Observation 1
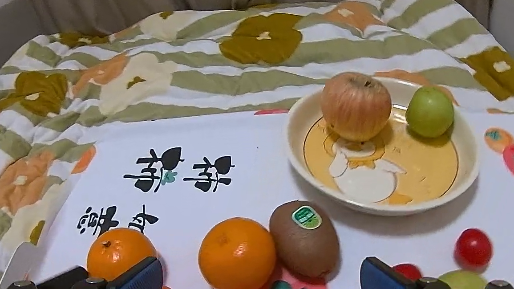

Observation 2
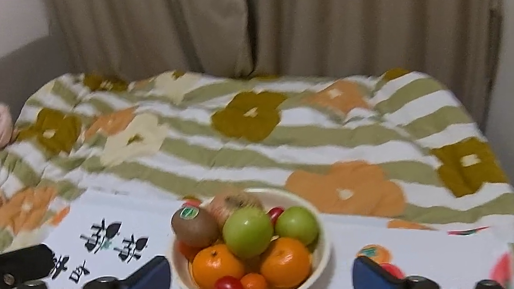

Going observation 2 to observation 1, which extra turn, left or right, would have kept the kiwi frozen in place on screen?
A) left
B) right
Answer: B
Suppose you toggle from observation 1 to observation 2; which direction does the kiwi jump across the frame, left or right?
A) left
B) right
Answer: A
